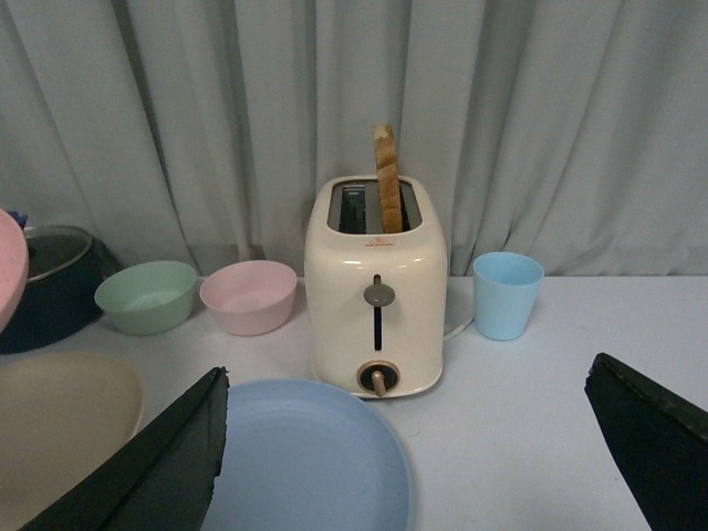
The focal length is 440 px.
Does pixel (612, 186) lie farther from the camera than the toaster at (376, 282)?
Yes

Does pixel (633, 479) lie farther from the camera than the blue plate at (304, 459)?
No

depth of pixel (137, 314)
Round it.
50 cm.

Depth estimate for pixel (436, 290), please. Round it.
Pixel (436, 290) sits about 38 cm away.

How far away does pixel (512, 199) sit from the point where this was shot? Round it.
Pixel (512, 199) sits about 54 cm away.

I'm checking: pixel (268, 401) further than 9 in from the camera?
Yes

